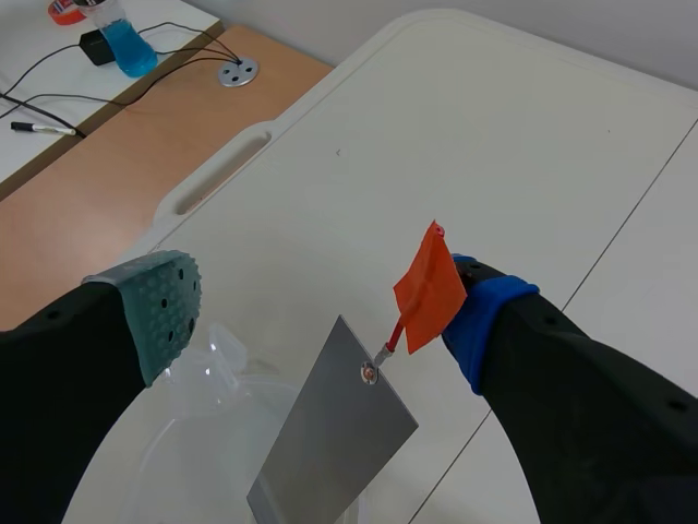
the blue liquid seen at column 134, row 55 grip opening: 2.3 inches
